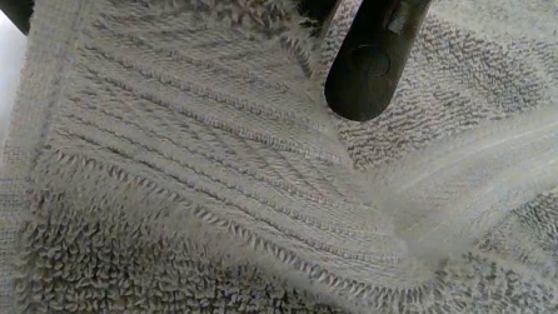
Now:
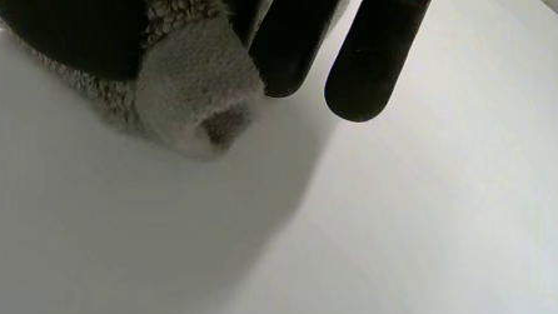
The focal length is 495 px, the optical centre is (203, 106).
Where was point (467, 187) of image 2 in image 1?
out of view
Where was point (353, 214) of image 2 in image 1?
out of view
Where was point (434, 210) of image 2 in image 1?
out of view
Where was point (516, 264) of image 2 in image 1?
out of view
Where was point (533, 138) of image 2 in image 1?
out of view
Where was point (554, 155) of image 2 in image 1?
out of view
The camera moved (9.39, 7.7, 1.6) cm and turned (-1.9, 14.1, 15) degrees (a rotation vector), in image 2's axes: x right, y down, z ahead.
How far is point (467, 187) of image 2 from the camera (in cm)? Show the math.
Same point in image 1: out of view, so can't triangulate
Depth by eye ~ 20.7 cm
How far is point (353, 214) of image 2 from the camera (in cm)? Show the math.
Same point in image 1: out of view, so can't triangulate
Depth by eye ~ 16.8 cm
